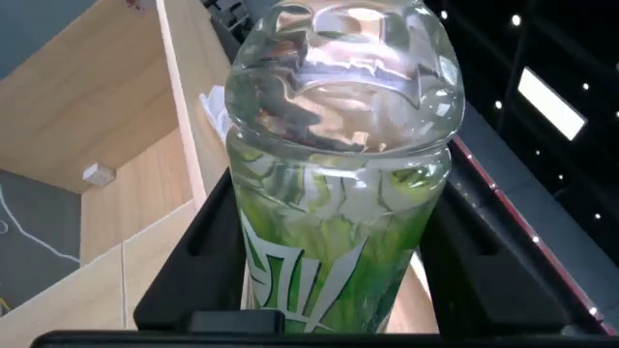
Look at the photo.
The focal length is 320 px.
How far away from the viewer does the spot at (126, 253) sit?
around 37.5 centimeters
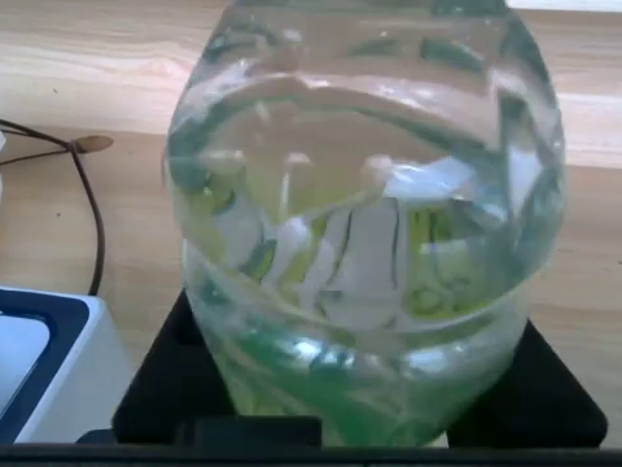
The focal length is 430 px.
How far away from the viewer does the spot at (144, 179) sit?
around 40.2 centimeters
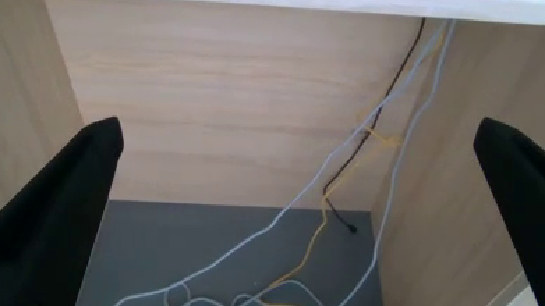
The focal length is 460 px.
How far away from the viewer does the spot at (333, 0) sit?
around 24.7 centimeters
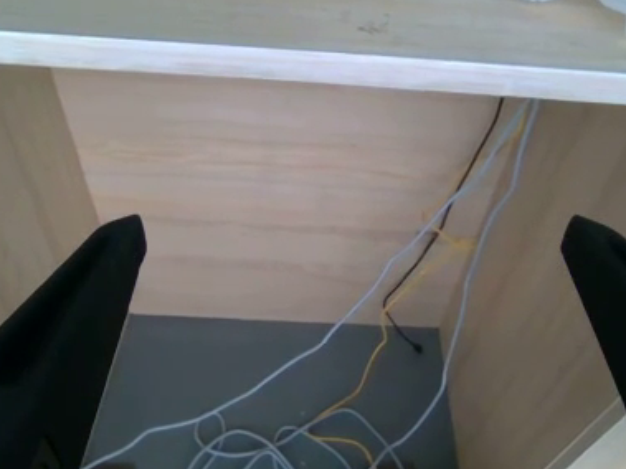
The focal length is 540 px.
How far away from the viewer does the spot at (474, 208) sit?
around 103.1 centimeters
